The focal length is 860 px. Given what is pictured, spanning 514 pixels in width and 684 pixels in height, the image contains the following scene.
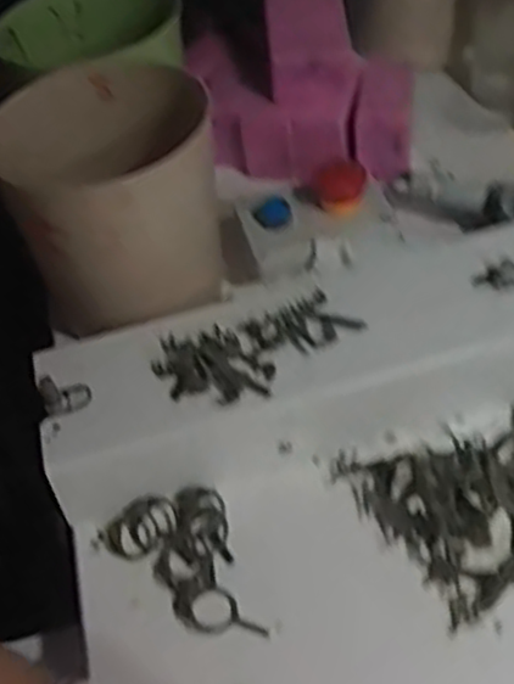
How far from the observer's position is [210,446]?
0.384 metres

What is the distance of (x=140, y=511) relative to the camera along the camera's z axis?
15.60 inches

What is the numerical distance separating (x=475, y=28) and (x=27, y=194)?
14.21 inches

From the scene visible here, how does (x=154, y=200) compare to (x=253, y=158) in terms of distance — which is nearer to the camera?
(x=154, y=200)

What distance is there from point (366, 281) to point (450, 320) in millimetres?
45

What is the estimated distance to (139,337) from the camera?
16.12 inches

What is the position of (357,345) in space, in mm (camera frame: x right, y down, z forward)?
(45, 1, 391)

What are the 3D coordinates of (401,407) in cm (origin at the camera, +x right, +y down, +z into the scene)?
(6.6, 2.9, 40.5)

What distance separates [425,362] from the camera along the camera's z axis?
15.26 inches

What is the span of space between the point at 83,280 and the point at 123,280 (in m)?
0.021

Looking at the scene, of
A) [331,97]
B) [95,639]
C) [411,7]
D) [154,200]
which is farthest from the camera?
[411,7]

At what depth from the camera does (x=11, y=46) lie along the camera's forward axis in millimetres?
534

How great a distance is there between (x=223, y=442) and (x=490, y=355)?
124 millimetres

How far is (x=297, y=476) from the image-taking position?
0.410m

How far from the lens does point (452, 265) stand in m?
0.424

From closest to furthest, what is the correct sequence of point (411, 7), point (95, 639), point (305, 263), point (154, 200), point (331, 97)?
point (95, 639)
point (154, 200)
point (305, 263)
point (331, 97)
point (411, 7)

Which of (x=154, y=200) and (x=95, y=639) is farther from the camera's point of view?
(x=154, y=200)

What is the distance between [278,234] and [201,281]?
51mm

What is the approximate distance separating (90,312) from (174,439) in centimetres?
11.4

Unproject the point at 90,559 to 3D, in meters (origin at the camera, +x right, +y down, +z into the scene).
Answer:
(-0.074, 0.096, 0.387)

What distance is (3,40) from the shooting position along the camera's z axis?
525 mm

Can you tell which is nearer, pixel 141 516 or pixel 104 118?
pixel 141 516

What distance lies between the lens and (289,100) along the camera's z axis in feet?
1.709
